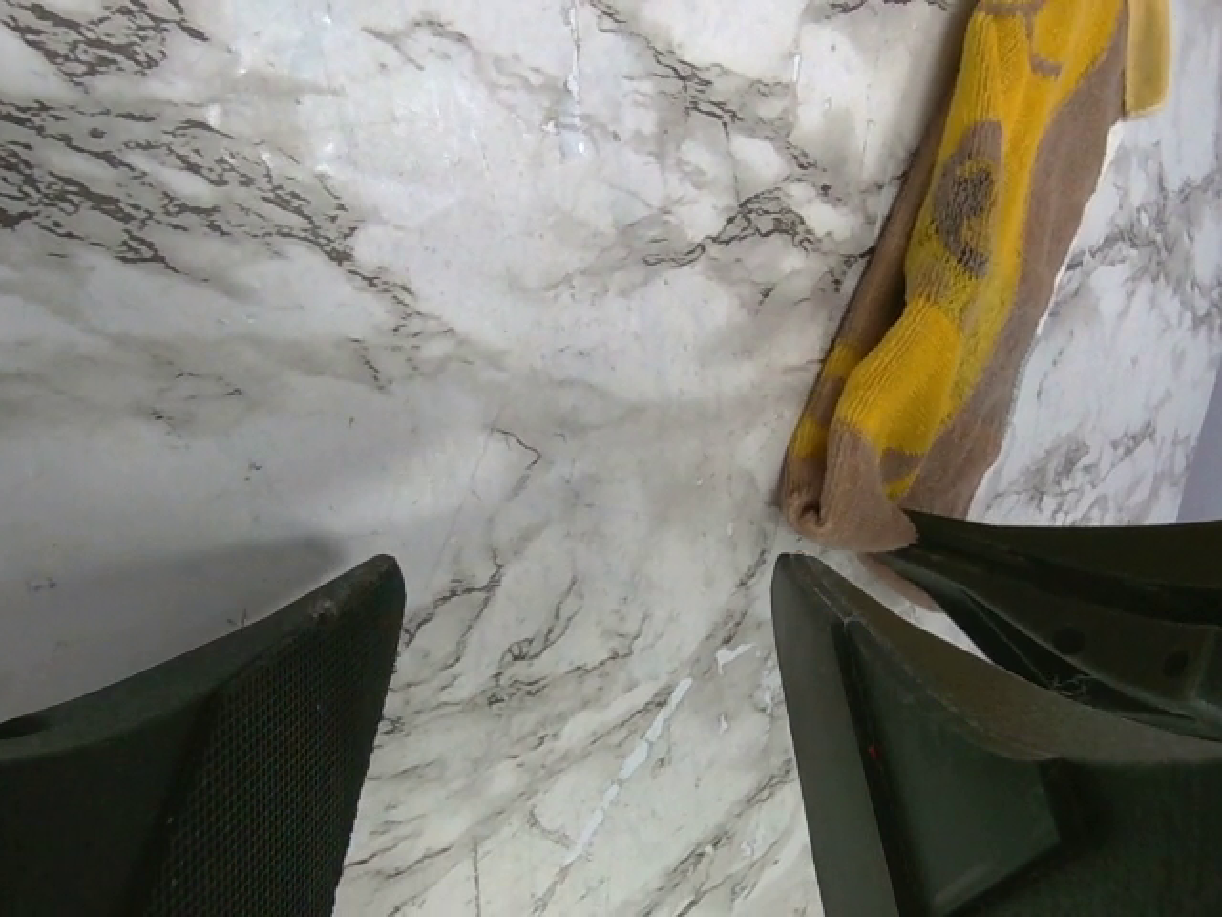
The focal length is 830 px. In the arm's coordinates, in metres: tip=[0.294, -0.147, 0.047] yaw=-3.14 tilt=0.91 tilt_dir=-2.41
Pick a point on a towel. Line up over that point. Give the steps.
Towel: at (1066, 58)
Where the gripper would land: (468, 517)
Gap right in the image ≈ 0.221 m
Gap up in the image ≈ 0.107 m
Image right, in the arm's axes = (cos(yaw), sin(yaw)) = (cos(-3.14), sin(-3.14)) = (-1.000, -0.002)
Image up, in the arm's axes = (-sin(yaw), cos(yaw)) = (0.002, -1.000)
Move = gap right × image right + gap up × image up = 0.221 × (-1.000, -0.002) + 0.107 × (0.002, -1.000) = (-0.221, -0.107) m
New position = tip + move = (0.294, -0.147) + (-0.221, -0.107) = (0.073, -0.254) m
Length of the move = √((-0.221)² + (-0.107)²) = 0.246 m
Lined up before the move (within 0.02 m)? 0.246 ≥ 0.02, so no
